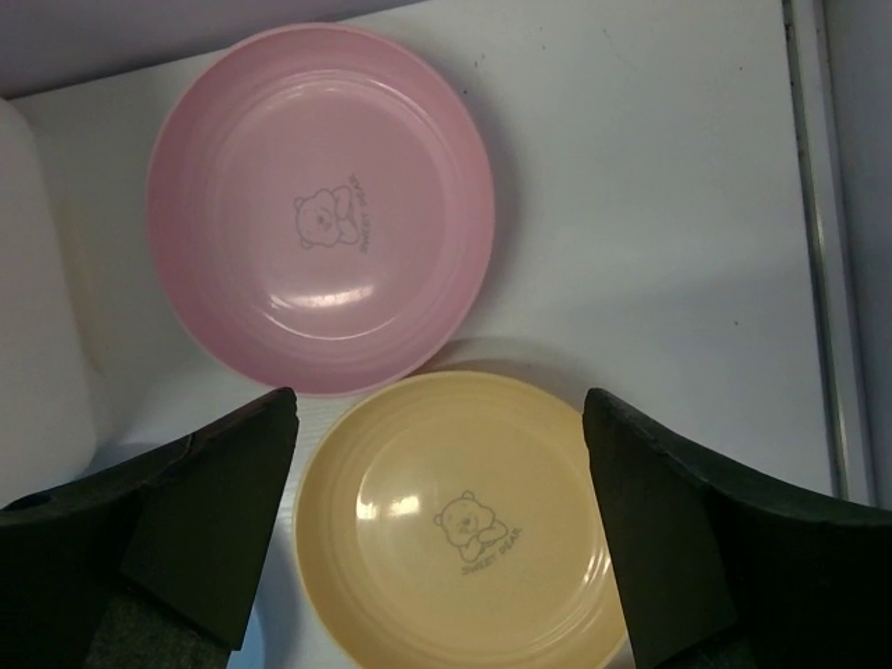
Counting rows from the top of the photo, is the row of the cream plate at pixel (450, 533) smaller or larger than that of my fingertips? Larger.
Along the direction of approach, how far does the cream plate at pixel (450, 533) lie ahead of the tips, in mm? 34 mm.
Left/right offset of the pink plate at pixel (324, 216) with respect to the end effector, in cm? Left: 7.3 cm.
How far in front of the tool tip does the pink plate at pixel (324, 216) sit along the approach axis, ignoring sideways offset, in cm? 17.1 cm.
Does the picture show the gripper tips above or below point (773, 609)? Above.
